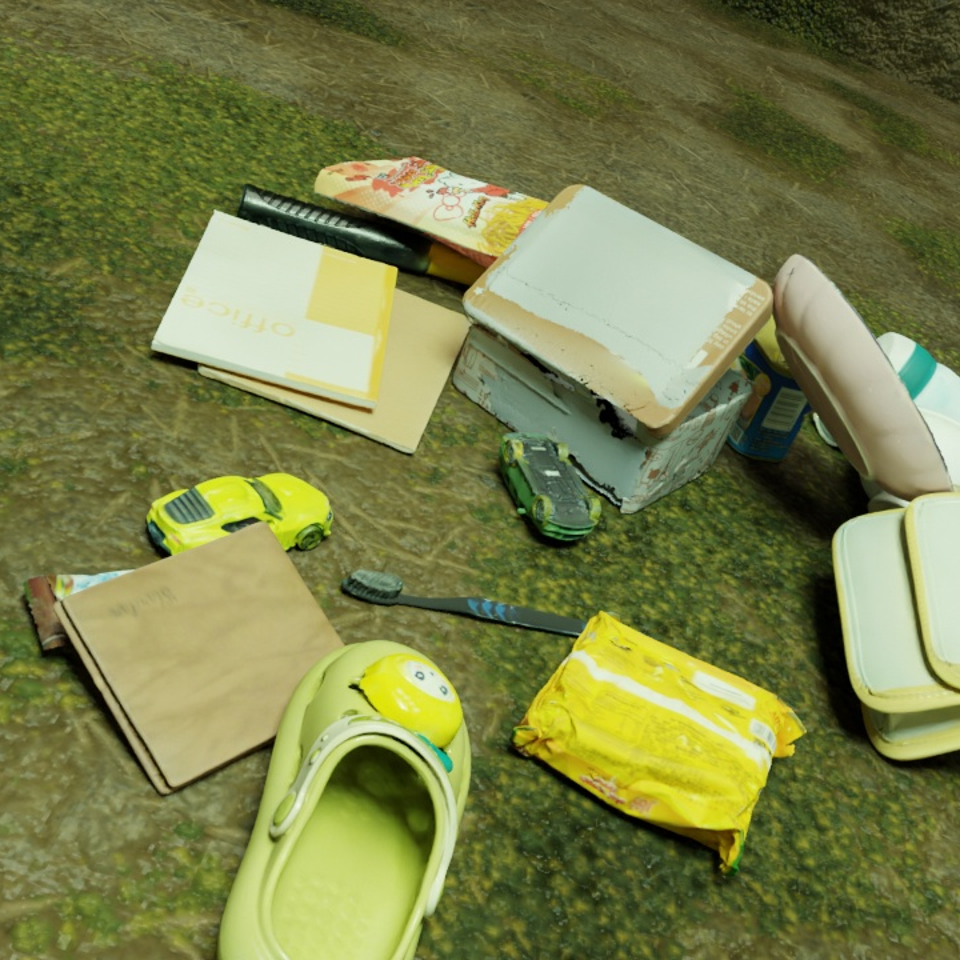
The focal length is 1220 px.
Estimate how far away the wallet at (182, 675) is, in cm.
56.1
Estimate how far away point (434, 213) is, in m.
0.945
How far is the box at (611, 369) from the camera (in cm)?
84.2
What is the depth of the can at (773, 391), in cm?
96.5
